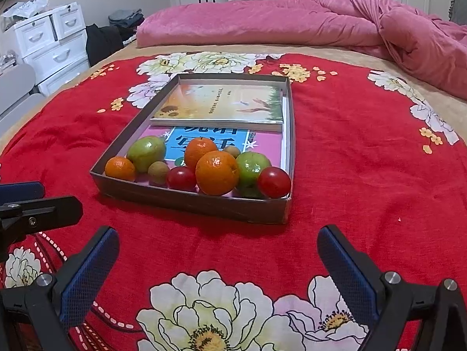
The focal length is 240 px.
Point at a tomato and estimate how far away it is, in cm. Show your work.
Location: (273, 181)
Edges: (257, 182), (290, 182)
Span in pixels = 290 - 257 = 33 px
Physical span ≈ 3.0 cm
Depth = focal length · physical span / span in pixels = 240 · 3.0 / 33 = 21.8 cm
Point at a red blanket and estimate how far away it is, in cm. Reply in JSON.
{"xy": [203, 303], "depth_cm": 17.1}
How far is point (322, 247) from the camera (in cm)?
10.3
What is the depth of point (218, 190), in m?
0.211
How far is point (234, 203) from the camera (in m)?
0.215
